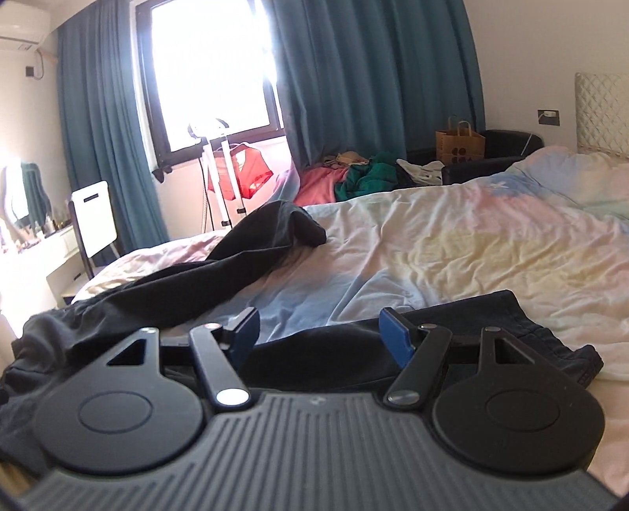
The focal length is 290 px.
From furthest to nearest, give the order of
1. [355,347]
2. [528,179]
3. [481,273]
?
[528,179]
[481,273]
[355,347]

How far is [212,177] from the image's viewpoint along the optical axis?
1.307 meters

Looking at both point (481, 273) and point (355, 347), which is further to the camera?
point (481, 273)

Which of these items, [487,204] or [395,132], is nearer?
[487,204]

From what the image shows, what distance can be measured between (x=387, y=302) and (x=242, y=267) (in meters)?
0.278

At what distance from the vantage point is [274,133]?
1.869m

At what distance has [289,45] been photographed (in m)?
1.435

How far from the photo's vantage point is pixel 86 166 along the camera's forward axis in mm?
1623

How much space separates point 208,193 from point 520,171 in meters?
1.478

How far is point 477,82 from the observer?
5.429ft

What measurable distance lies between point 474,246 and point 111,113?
87.12 inches

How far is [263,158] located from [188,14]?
1437 mm

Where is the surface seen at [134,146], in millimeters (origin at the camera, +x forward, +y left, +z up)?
(1621, 1267, 670)

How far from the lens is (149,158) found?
1731 millimetres

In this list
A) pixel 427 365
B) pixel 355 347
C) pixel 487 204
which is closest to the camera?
pixel 427 365

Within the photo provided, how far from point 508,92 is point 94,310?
2.210 meters

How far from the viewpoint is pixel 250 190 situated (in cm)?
154.4

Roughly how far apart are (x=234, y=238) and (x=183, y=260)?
18.3 cm

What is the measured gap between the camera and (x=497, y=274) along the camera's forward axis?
46.3 centimetres

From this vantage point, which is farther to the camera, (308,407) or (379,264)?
(379,264)

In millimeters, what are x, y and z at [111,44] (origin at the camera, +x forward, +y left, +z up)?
(1313, 1503, 1441)

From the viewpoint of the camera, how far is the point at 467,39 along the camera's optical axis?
1515 millimetres

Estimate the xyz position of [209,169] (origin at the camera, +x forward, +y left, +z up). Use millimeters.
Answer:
(1291, 526, 358)
